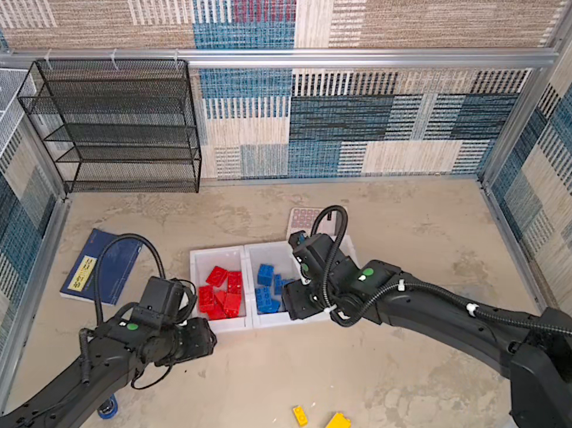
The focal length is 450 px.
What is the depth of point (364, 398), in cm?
86.4
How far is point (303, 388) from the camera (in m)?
0.876
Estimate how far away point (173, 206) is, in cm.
118.2
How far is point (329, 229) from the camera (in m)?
1.086
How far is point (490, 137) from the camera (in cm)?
116.6
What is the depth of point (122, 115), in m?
1.096
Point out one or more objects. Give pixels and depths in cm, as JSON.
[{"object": "red lego eight-stud brick", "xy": [231, 305], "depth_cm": 95.2}, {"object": "small yellow lego", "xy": [300, 415], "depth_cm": 82.5}, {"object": "red lego in bin", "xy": [215, 277], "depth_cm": 100.9}, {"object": "red lego low brick", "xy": [235, 287], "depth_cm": 99.6}, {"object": "black mesh shelf rack", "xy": [104, 124], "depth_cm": 111.7}]
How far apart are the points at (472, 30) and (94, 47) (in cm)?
80.1
